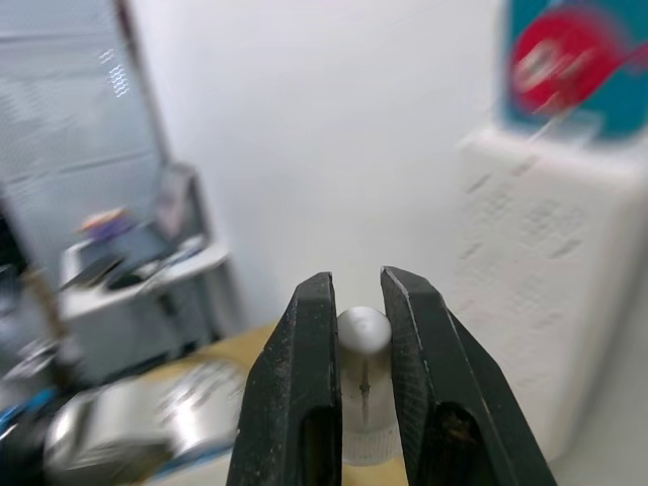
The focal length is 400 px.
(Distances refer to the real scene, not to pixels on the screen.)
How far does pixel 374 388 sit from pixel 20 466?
26.3 centimetres

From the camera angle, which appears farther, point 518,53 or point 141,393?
point 141,393

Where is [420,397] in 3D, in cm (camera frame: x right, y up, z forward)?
(1.6, -2.6, 6.5)

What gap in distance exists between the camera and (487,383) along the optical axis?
6.3 centimetres

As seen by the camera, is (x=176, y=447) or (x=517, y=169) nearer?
(x=517, y=169)

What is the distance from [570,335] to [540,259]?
3.9 centimetres

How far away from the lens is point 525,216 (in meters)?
0.18

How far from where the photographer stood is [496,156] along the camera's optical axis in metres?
0.18

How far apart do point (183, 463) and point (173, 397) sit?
46mm

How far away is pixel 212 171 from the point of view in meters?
0.75

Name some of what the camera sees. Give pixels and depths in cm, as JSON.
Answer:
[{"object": "mosquito repellent heater", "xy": [363, 389], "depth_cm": 8.7}]

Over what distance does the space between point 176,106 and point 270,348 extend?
84.0 cm

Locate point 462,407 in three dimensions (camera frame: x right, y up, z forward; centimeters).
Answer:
(2.1, -2.5, 6.0)

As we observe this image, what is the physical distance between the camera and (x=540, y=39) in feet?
0.53

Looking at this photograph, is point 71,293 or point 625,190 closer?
point 625,190

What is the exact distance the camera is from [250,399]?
63 millimetres

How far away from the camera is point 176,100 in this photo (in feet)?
2.59

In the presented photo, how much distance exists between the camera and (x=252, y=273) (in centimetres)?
74.4
